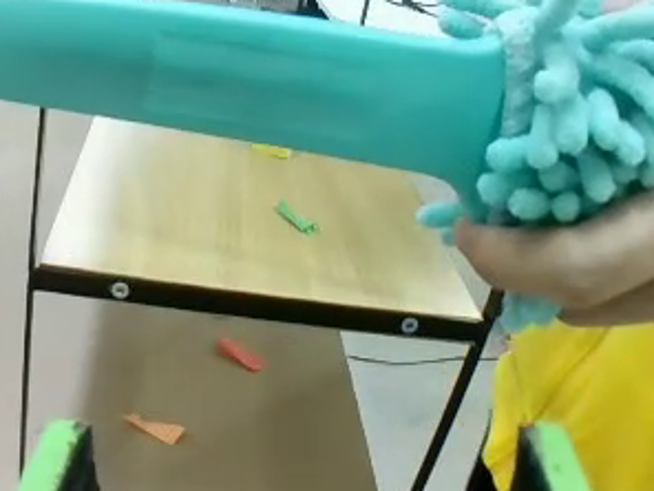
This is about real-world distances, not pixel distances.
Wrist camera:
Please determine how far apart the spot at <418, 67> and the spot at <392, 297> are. 20.0 cm
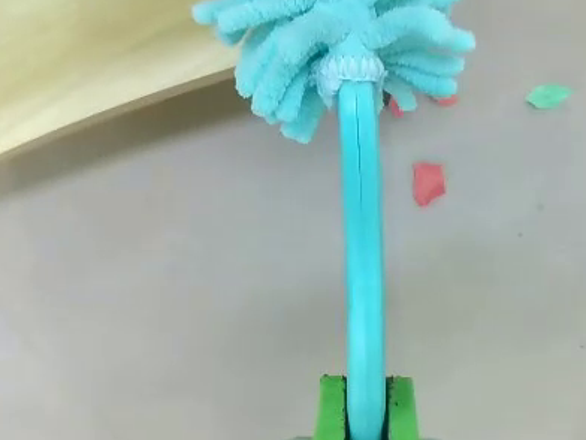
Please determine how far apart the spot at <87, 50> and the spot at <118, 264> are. 21.1 cm
